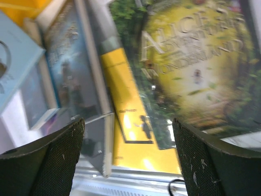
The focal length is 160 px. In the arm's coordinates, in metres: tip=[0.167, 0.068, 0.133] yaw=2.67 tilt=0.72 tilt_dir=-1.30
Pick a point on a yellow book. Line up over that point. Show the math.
Yellow book: pixel (127, 102)
Going straight down, the gripper lands at: (158, 95)
Offset right in the image ≈ -0.058 m
Offset up in the image ≈ -0.026 m
Image right, in the arm's axes = (cos(yaw), sin(yaw)) = (cos(2.67), sin(2.67)) = (-0.891, 0.454)
Image up, in the arm's axes = (-sin(yaw), cos(yaw)) = (-0.454, -0.891)
Move = offset right × image right + offset up × image up = -0.058 × (-0.891, 0.454) + (-0.026) × (-0.454, -0.891) = (0.063, -0.003) m
Target = tip + move = (0.167, 0.068) + (0.063, -0.003) = (0.230, 0.065) m
Length of the move = √(0.063² + (-0.003)²) = 0.063 m
Lined up before the move (within 0.02 m)? 0.063 ≥ 0.02, so no
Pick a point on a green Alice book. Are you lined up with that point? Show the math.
Green Alice book: pixel (196, 65)
Going straight down, the gripper lands at: (158, 95)
Offset right in the image ≈ 0.039 m
Offset up in the image ≈ 0.041 m
Image right, in the arm's axes = (cos(yaw), sin(yaw)) = (cos(2.67), sin(2.67)) = (-0.891, 0.454)
Image up, in the arm's axes = (-sin(yaw), cos(yaw)) = (-0.454, -0.891)
Move = offset right × image right + offset up × image up = 0.039 × (-0.891, 0.454) + 0.041 × (-0.454, -0.891) = (-0.053, -0.019) m
Target = tip + move = (0.167, 0.068) + (-0.053, -0.019) = (0.114, 0.049) m
Length of the move = √((-0.053)² + (-0.019)²) = 0.056 m
Lined up (within 0.02 m)? 0.056 ≥ 0.02, so no
